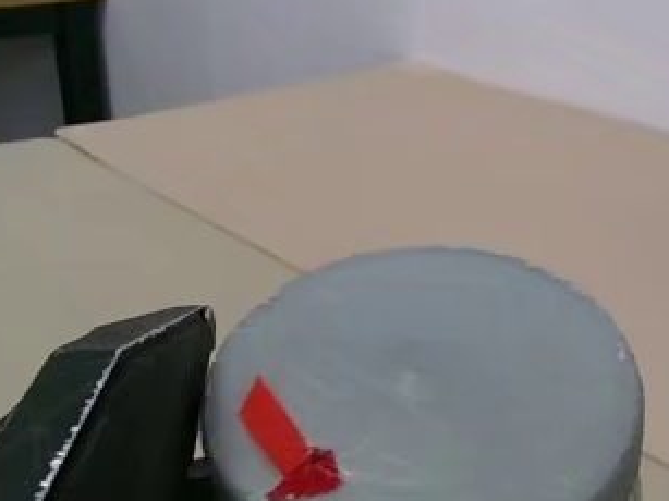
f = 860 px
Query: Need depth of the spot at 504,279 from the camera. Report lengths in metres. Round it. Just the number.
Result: 0.10
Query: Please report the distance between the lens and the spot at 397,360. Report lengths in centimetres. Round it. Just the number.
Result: 9
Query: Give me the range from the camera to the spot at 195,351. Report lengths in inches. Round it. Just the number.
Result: 4
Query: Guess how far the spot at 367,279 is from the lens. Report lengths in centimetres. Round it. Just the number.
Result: 10
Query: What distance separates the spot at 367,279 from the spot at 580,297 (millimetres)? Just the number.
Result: 25
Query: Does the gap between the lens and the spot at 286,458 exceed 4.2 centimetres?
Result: yes
